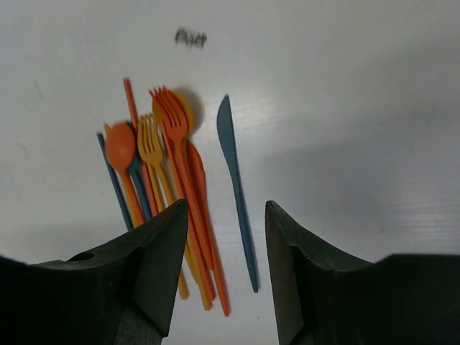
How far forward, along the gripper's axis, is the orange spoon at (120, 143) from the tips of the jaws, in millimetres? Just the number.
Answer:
105
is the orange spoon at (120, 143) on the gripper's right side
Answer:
nope
